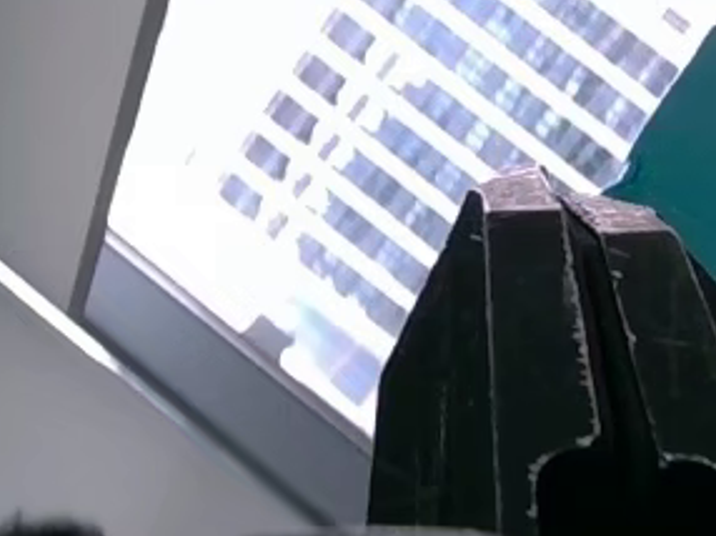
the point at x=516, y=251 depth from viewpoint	73 mm.
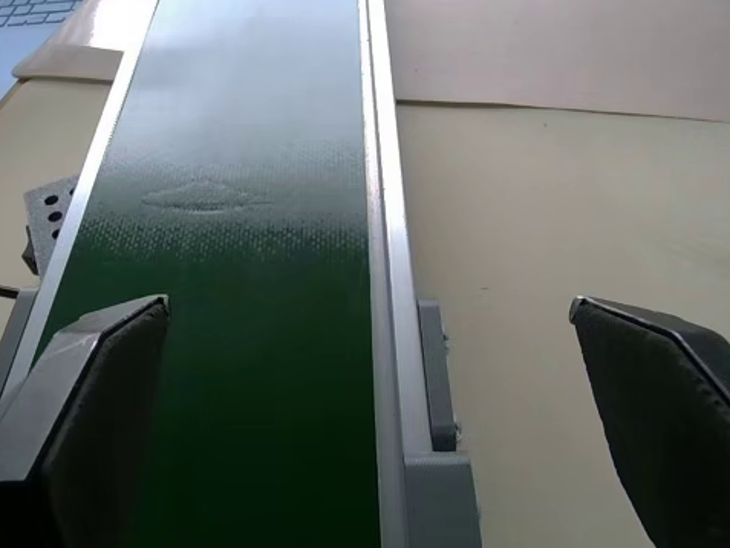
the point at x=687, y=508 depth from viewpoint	74 mm.
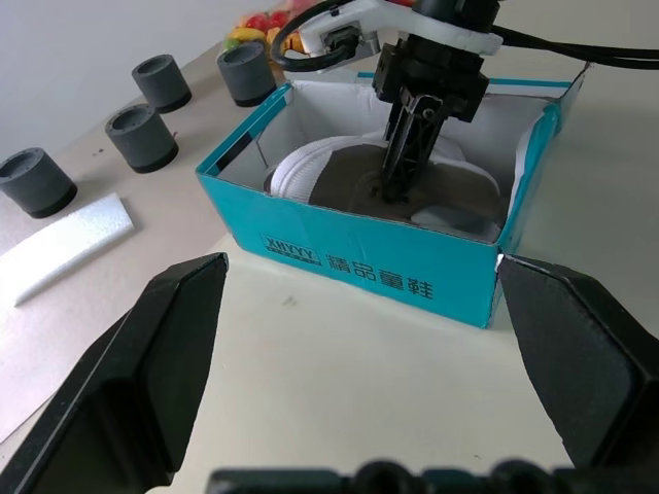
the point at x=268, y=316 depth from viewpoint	319 mm.
